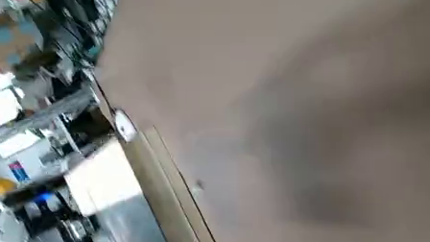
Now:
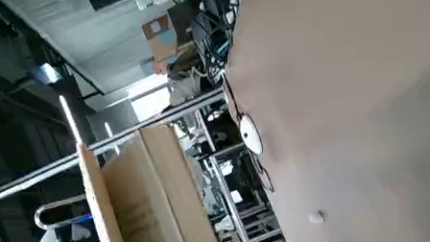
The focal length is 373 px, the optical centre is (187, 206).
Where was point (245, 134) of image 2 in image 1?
[121, 128]
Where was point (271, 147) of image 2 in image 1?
[147, 136]
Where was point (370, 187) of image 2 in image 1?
[236, 153]
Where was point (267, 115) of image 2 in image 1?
[142, 109]
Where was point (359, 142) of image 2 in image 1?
[225, 121]
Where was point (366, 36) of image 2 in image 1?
[223, 48]
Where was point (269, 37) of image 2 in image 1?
[142, 44]
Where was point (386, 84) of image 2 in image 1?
[239, 79]
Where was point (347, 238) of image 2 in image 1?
[223, 197]
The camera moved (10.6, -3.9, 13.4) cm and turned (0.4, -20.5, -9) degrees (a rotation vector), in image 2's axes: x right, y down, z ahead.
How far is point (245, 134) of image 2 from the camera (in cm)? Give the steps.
Same point in image 1: (121, 128)
Lens distortion: small
Without the rotation = (121, 128) rotated by (-0.4, 20.5, 9) degrees = (268, 131)
Shift in x = 268 - 245 = 23 px
Pixels from centre = 268 - 187 = 81 px
Depth = (focal length * move right - pixels from centre * move ahead) / shift = (373 * 10.6 - 81 * 13.4) / 23 = (3953.8 - 1085.4) / 23 = 2868.4 / 23 = 124.7 cm
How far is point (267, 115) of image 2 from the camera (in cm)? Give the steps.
Same point in image 1: (142, 109)
Lens distortion: small
Without the rotation = (142, 109) rotated by (-0.4, 20.5, 9) degrees = (293, 114)
Shift in x = 293 - 267 = 26 px
Pixels from centre = 293 - 187 = 106 px
Depth = (focal length * move right - pixels from centre * move ahead) / shift = (373 * 10.6 - 106 * 13.4) / 26 = (3953.8 - 1420.4) / 26 = 2533.4 / 26 = 97.4 cm
